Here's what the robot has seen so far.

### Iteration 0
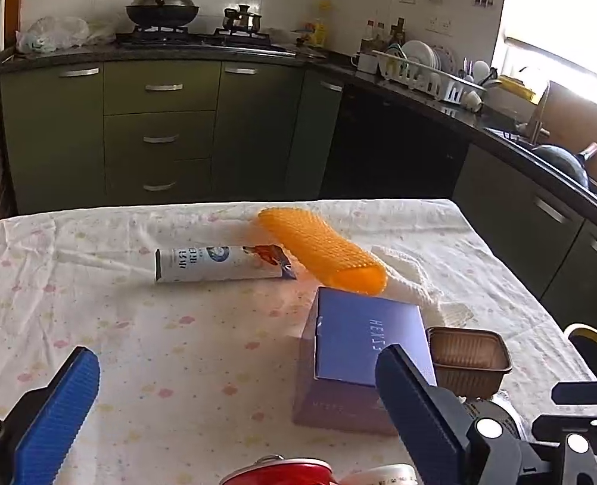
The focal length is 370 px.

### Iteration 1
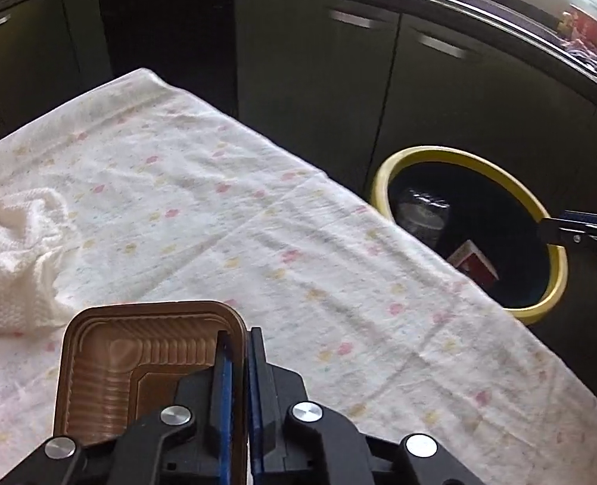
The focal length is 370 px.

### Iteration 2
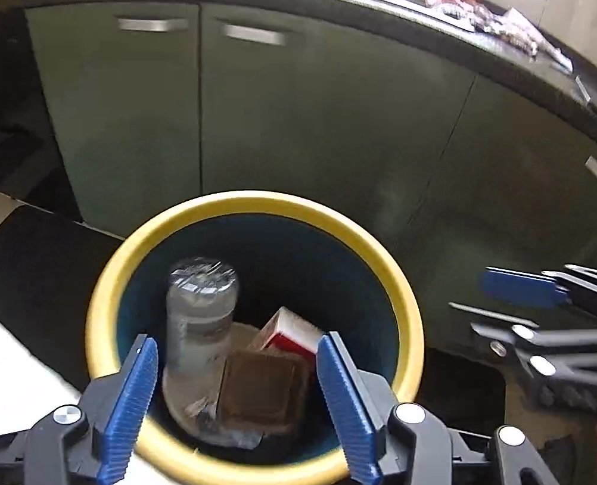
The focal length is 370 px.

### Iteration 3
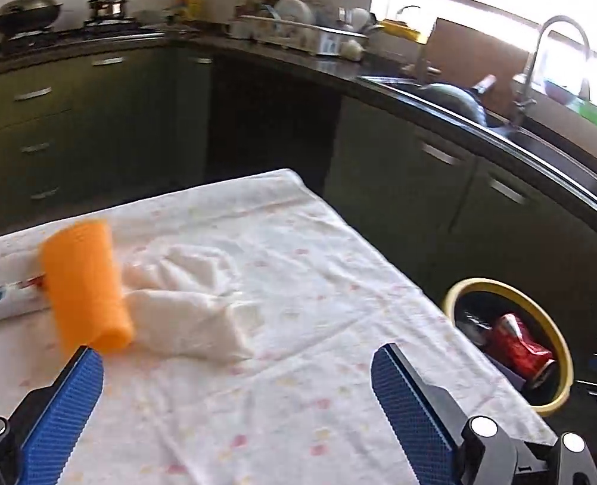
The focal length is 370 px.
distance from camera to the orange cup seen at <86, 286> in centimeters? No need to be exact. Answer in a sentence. From the lens, the orange cup seen at <86, 286> is about 23 cm away.
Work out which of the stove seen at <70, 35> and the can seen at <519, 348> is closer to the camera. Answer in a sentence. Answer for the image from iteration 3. Out of the stove seen at <70, 35> and the can seen at <519, 348>, closest to the camera is the can.
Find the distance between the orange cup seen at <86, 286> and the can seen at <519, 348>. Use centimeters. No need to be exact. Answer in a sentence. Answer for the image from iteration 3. Taking depth into account, the orange cup seen at <86, 286> and the can seen at <519, 348> are 52 cm apart.
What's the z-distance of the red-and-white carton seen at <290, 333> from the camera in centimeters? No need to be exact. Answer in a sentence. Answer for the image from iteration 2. From where the picture was taken, the red-and-white carton seen at <290, 333> is about 30 cm away.
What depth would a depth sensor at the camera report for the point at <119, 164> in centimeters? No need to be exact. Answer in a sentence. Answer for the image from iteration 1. The point at <119, 164> appears at a camera distance of 27 cm.
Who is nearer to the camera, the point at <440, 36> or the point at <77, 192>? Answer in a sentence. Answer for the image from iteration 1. Of the point at <440, 36> and the point at <77, 192>, the lower depth value goes to the point at <77, 192>.
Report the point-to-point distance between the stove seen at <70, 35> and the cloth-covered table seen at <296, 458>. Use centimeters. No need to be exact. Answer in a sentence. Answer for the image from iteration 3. The cloth-covered table seen at <296, 458> lies at a distance from the stove seen at <70, 35> of about 170 cm.
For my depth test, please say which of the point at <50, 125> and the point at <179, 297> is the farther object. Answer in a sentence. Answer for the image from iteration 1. Comparing the point at <179, 297> and the point at <50, 125>, the more distant object is the point at <50, 125>.
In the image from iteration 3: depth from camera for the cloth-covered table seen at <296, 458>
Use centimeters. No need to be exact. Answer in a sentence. The distance from the camera to the cloth-covered table seen at <296, 458> is 21 cm.
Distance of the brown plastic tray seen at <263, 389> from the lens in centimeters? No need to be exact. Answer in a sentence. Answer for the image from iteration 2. The camera sees the brown plastic tray seen at <263, 389> at a depth of 27 cm.
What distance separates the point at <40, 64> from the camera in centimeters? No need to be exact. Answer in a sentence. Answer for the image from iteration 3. From the lens, the point at <40, 64> is about 96 cm away.
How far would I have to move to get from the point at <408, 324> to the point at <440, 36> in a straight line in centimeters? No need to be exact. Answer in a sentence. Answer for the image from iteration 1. The straight-line distance between the point at <408, 324> and the point at <440, 36> is 59 cm.
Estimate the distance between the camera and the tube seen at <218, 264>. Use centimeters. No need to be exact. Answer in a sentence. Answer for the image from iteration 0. From the lens, the tube seen at <218, 264> is about 29 cm away.
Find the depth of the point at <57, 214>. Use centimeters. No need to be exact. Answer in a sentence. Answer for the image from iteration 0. The distance from the camera to the point at <57, 214> is 30 cm.
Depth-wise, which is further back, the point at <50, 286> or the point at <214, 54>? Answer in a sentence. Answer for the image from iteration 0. When the point at <50, 286> and the point at <214, 54> are compared by camera distance, the farther is the point at <214, 54>.
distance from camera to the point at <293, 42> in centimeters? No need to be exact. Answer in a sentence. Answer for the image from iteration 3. The range from the camera to the point at <293, 42> is 125 cm.
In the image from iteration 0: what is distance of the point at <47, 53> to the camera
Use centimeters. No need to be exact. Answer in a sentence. The depth at the point at <47, 53> is 101 cm.
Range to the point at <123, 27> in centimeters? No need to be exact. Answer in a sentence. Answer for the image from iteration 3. From the lens, the point at <123, 27> is about 130 cm away.
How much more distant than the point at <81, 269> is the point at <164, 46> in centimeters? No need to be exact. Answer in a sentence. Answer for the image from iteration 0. The depth of the point at <164, 46> exceeds that of the point at <81, 269> by 95 cm.
